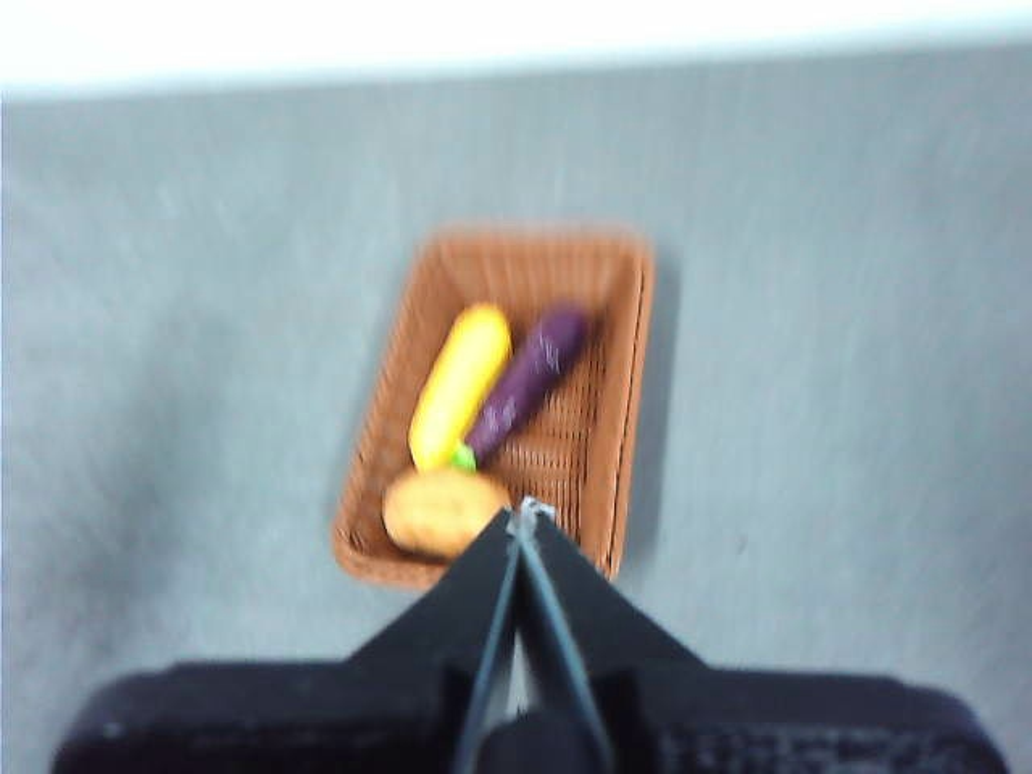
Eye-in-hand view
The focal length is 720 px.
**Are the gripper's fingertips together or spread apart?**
Together

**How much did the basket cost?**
The photo doesn't show what the basket cost, so I can't tell.

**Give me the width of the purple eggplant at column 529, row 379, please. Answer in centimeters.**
3 cm

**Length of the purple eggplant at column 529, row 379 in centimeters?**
14 cm

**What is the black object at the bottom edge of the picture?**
A robot gripper

